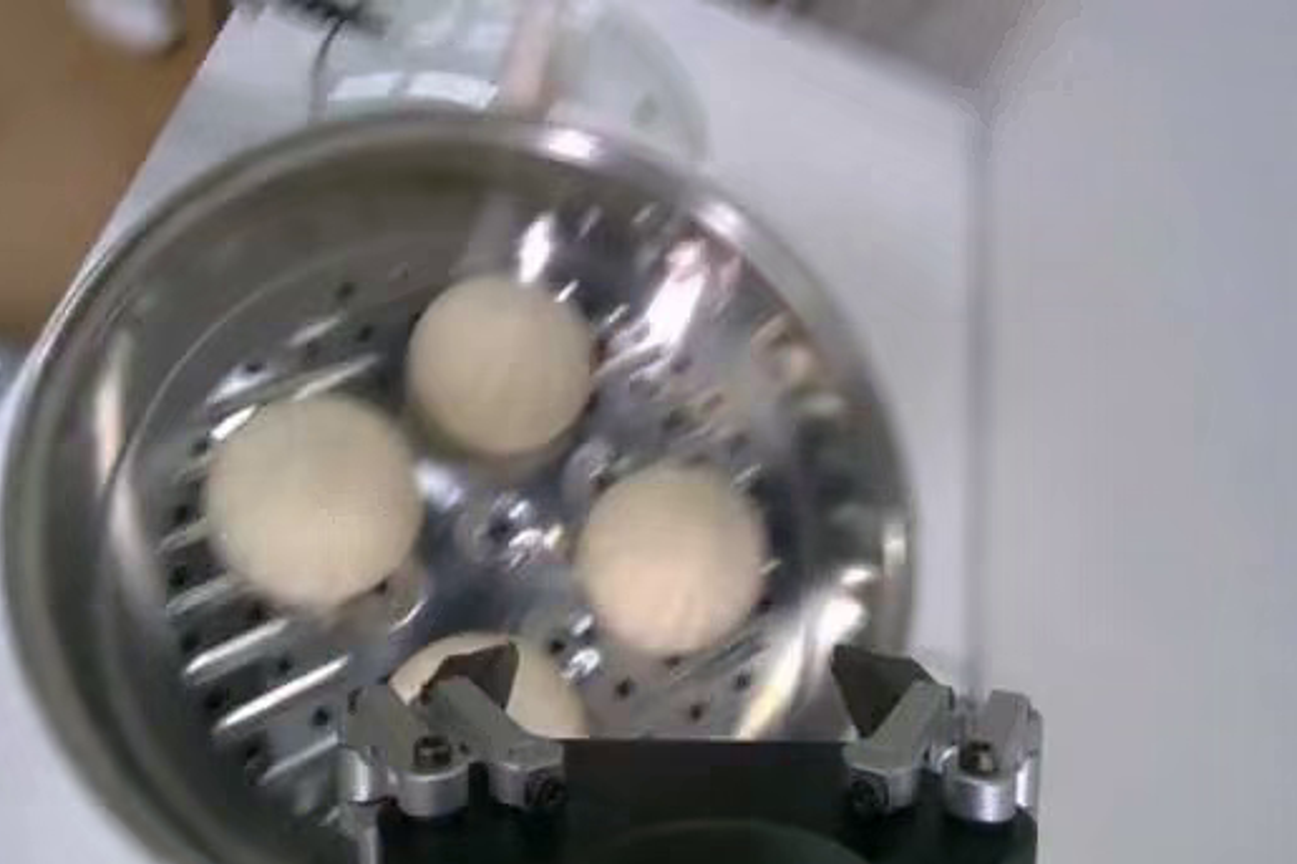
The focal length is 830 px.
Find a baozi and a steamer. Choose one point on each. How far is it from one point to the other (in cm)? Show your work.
Baozi: pixel (673, 557), depth ≈ 30.5 cm
Steamer: pixel (76, 479), depth ≈ 26.7 cm
Difference in the image plane ≈ 19.8 cm
Depth difference = 30.5 - 26.7 = 3.8 cm
Straight-line distance = √(difference in the image plane² + depth difference²) = √(19.8² + 3.8²) = 20.2 cm
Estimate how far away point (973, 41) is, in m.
0.81
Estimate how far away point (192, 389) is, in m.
0.32
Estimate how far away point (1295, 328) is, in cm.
40.7
